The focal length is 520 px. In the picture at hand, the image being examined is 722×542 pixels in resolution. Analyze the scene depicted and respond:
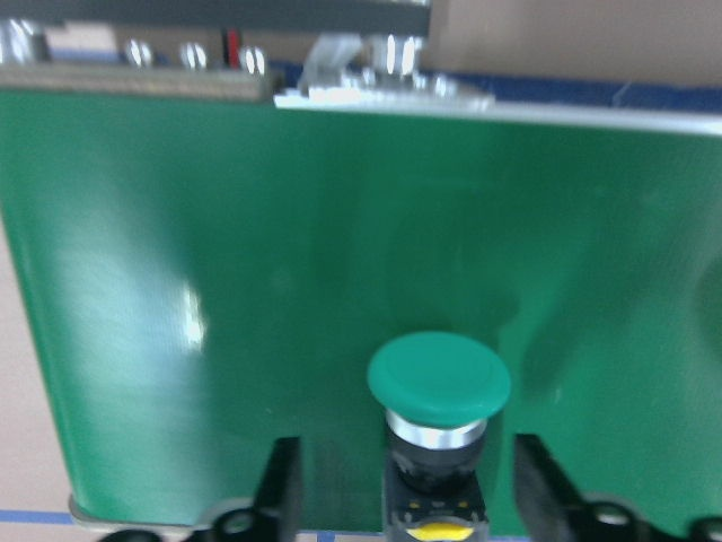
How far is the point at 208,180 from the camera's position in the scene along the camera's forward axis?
14.0 cm

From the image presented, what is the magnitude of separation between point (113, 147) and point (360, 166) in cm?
6.5

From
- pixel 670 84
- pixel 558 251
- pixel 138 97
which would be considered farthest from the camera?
pixel 670 84

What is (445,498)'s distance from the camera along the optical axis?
16.1 cm

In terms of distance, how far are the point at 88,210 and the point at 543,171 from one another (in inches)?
4.90

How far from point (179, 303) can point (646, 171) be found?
137 mm

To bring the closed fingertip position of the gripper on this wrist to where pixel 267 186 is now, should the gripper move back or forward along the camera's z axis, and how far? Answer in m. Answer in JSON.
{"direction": "back", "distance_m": 0.019}

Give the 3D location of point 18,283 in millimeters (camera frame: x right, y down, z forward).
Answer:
(-102, 4, 153)

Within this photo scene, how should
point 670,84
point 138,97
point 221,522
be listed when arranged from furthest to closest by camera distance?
point 670,84 > point 138,97 > point 221,522

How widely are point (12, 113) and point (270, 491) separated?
4.53 inches

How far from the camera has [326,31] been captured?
0.144 m

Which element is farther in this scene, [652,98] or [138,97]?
[652,98]

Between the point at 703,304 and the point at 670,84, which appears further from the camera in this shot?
the point at 670,84

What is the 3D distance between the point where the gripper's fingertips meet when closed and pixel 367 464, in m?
0.026

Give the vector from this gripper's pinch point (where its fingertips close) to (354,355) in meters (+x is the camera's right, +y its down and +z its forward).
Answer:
(-0.015, -0.032, 0.004)

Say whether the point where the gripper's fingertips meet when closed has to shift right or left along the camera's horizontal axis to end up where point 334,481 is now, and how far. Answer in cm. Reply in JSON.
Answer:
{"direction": "left", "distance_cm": 2.3}

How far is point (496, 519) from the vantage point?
193 millimetres

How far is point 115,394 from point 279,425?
5.3cm

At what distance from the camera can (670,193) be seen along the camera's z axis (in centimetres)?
14.4

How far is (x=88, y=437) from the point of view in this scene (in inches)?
6.90

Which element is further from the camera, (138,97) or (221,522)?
(138,97)

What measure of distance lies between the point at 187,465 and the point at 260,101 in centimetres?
12.5

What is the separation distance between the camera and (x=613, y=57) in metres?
0.196

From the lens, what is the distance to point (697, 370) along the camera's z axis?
170 mm

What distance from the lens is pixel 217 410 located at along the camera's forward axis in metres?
0.171

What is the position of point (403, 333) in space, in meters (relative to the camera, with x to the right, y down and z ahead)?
(0.012, 0.020, 0.161)

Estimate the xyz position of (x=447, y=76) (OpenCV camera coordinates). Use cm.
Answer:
(3.0, -7.2, 19.5)
